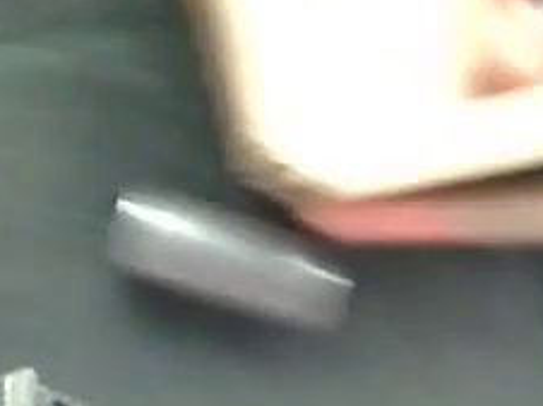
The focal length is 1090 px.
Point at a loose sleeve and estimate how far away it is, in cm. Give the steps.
Location: (227, 255)
Edges: (112, 221), (346, 299)
Apparent size = √((346 − 112)² + (299 − 221)²) = 247 px
Real size ≈ 4.5 cm
Distance = focal length × real size ÷ apparent size = 1090 × 4.5 ÷ 247 = 19.9 cm
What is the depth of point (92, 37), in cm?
19.1
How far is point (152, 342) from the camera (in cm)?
19.3
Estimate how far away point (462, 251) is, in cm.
20.5
